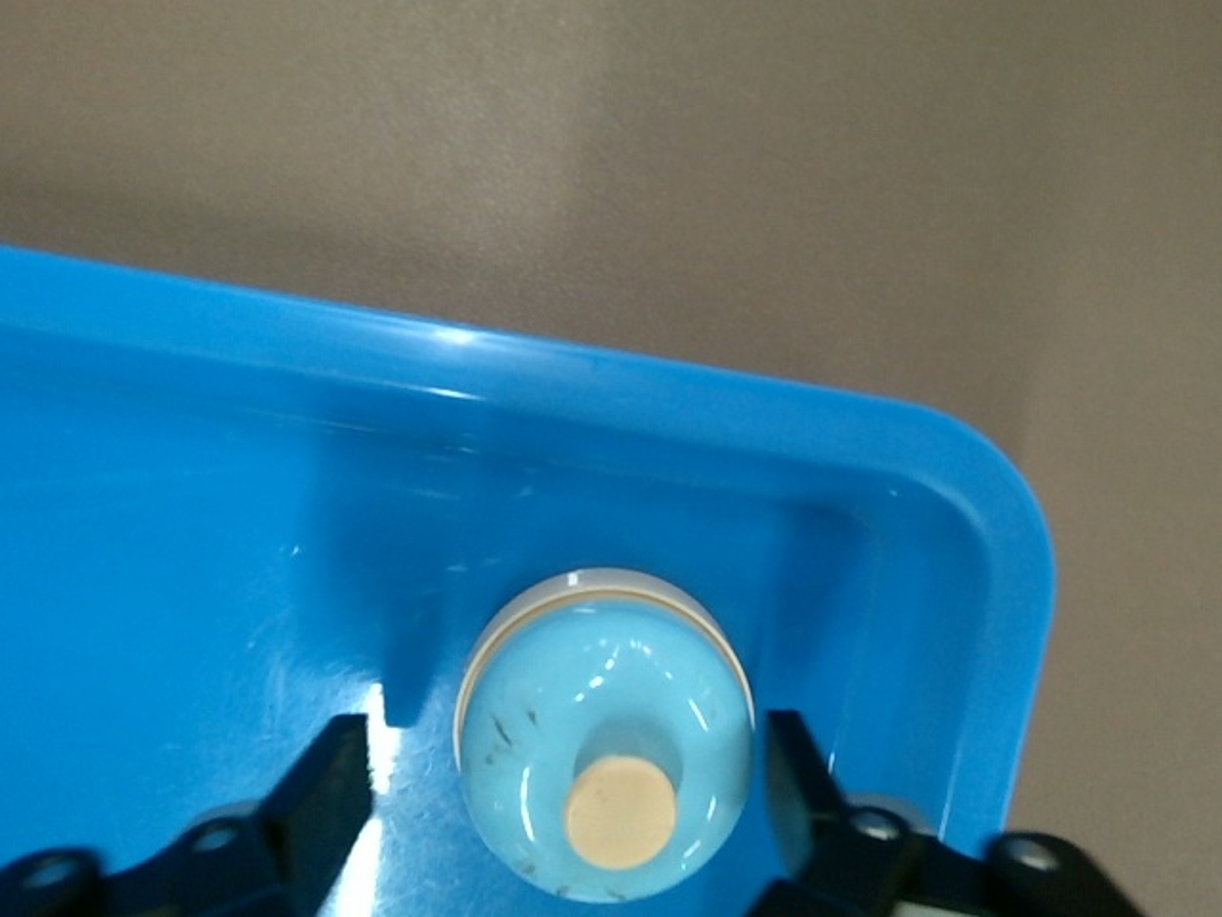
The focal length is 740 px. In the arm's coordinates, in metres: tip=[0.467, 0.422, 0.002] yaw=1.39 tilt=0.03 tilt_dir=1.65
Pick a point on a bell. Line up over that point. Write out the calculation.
Bell: at (602, 736)
Spot straight below the gripper: (566, 730)
Error right in the image ~ 0.008 m
Error up in the image ~ 0.014 m
Image right, in the arm's axes = (cos(yaw), sin(yaw)) = (cos(1.39), sin(1.39)) = (0.180, 0.984)
Image up, in the arm's axes = (-sin(yaw), cos(yaw)) = (-0.984, 0.180)
Move = error right * image right + error up * image up = 0.008 * (0.180, 0.984) + 0.014 * (-0.984, 0.180) = (-0.012, 0.010) m
New position = tip + move = (0.467, 0.422) + (-0.012, 0.010) = (0.455, 0.432) m
Distance to move = sqrt((-0.012)**2 + 0.010**2) = 0.016 m
Already lined up (within 0.02 m)? 0.016 < 0.02, so yes
